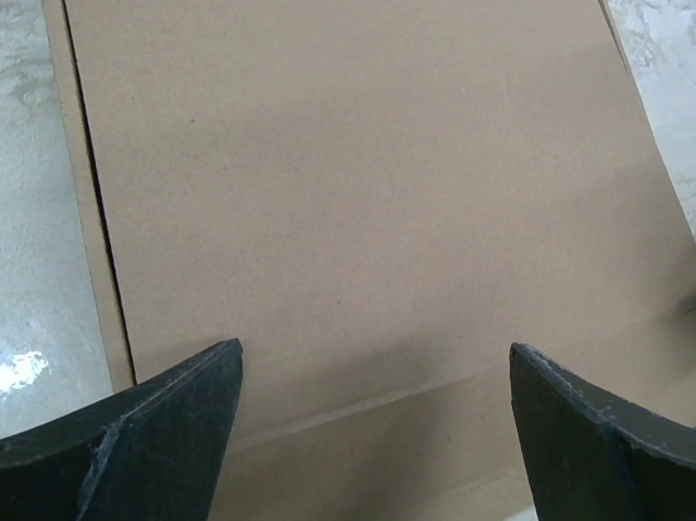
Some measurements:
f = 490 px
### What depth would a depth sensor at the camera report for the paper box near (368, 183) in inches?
Approximately 7.1 in.

